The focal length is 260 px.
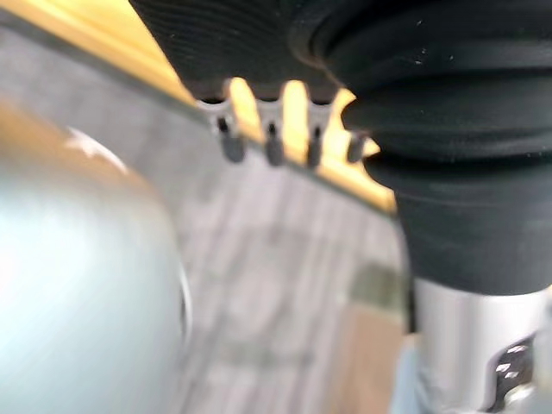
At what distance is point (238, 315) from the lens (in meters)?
0.570

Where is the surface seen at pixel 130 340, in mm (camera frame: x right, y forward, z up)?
(-79, 136, -64)

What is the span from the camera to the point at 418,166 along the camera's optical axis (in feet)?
0.207

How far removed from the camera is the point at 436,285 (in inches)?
3.26

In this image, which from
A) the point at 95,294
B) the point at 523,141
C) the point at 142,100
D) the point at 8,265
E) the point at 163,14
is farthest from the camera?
the point at 142,100

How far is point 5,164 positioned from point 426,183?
0.157 meters

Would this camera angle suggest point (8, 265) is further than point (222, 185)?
No

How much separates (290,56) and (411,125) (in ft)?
0.173

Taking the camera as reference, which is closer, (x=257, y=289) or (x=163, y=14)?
(x=163, y=14)

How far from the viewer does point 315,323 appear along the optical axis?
2.150 ft

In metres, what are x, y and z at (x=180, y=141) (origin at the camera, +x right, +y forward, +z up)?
(-0.211, 0.536, 0.153)

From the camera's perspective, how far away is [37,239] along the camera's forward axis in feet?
0.350

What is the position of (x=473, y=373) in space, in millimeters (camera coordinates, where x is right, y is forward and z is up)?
(67, 92, -55)

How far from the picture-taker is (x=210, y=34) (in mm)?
77

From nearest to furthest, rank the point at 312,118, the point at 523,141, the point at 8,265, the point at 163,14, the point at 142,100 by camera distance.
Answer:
the point at 523,141, the point at 163,14, the point at 8,265, the point at 312,118, the point at 142,100

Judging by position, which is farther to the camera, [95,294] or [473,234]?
[95,294]

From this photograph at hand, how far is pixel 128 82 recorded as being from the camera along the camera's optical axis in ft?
1.637

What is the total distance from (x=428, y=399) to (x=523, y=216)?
116mm

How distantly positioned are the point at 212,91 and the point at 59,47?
55.7cm

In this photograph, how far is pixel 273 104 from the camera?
141mm

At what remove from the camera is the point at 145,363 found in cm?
14.9

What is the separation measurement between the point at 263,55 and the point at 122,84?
54.3 cm

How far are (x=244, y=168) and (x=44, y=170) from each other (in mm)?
483
